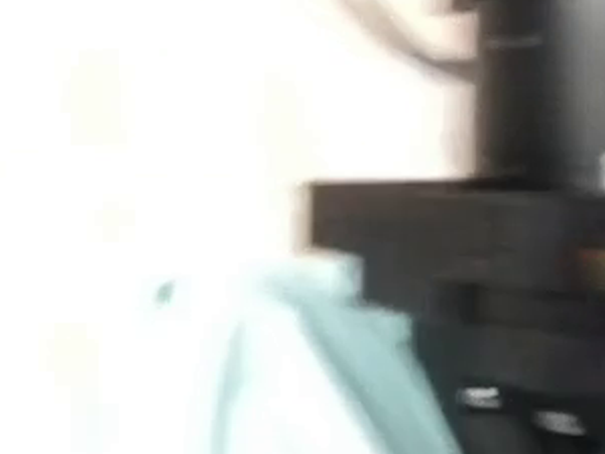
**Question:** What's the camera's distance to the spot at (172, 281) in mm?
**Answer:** 249 mm.

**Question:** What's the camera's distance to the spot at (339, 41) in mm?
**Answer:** 306 mm.

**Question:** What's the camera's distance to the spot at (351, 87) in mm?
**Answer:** 297 mm.

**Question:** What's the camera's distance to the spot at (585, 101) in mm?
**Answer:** 166 mm.

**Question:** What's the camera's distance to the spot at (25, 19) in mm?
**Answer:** 292 mm.

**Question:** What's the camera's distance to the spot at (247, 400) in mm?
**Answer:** 201 mm.

